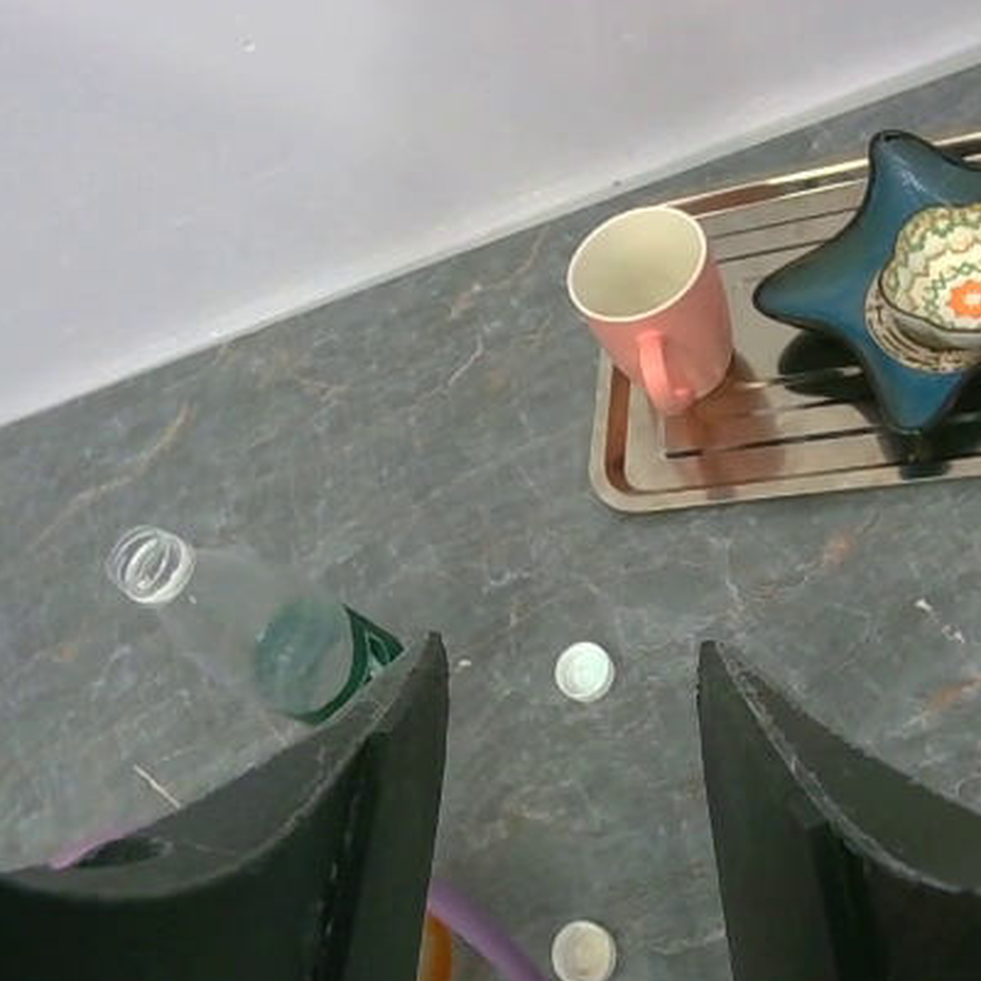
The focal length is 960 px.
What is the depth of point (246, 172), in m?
0.72
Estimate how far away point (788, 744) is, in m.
0.10
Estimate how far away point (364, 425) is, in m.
0.71
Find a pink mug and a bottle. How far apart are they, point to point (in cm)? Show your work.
Pink mug: at (646, 285), depth ≈ 57.5 cm
Bottle: at (248, 621), depth ≈ 43.3 cm
Difference across the image ≈ 26.6 cm
Depth difference = 57.5 − 43.3 = 14.2 cm
Straight-line distance = √(difference across the image² + depth difference²) = √(26.6² + 14.2²) = 30.2 cm
